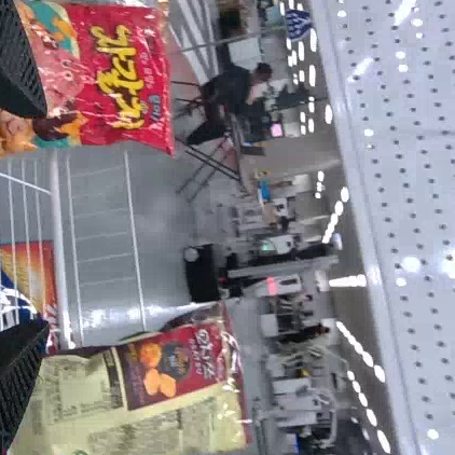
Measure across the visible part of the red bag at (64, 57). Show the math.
Actual span ≈ 14.9 cm
Edge pixels: (62, 7), (68, 146)
Apparent span = sqrt((68 - 62)^2 + (146 - 7)^2) = 139 px
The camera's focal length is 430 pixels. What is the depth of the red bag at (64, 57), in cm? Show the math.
Distance = focal length * actual span / apparent span = 430 * 14.9 / 139 = 46.1 cm
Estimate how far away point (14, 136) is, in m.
0.398
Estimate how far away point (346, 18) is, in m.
0.478
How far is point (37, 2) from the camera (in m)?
0.431
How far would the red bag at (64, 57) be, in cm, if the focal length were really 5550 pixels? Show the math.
Distance = focal length * actual span / apparent span = 5550 * 14.9 / 139 = 594.9 cm
